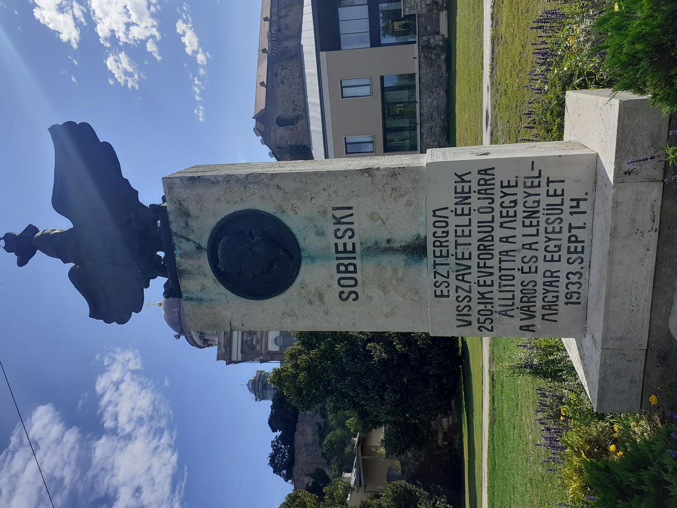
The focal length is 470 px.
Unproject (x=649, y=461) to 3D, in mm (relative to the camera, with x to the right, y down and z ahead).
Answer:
(3161, 2106, 4789)

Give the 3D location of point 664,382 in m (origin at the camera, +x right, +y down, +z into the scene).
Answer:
(3.48, 1.37, 5.03)

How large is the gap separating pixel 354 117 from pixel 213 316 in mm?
16687

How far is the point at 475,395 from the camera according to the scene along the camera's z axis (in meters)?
16.0

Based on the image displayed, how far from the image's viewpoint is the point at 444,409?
2120 centimetres

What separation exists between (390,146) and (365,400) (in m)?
11.5

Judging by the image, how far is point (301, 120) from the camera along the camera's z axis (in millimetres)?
27453

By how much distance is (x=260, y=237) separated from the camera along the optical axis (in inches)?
233

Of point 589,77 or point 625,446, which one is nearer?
point 625,446

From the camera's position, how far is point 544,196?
534 cm

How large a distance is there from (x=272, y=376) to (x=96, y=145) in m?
16.4

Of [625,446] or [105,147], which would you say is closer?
[625,446]

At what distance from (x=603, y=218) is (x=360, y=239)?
2714mm

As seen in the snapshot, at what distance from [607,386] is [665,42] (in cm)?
356

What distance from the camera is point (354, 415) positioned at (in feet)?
71.2

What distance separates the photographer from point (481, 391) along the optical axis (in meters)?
14.5

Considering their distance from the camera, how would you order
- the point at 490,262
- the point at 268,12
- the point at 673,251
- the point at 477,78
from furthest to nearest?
the point at 268,12
the point at 477,78
the point at 490,262
the point at 673,251

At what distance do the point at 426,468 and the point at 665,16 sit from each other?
23.3 metres

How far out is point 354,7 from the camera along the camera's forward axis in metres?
20.3

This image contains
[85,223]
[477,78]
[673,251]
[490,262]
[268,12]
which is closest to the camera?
[673,251]

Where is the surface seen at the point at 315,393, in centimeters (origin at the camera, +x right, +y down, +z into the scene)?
(-104, 644, 2180)

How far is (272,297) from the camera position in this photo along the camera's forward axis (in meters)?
6.39

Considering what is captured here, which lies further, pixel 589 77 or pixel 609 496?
pixel 589 77
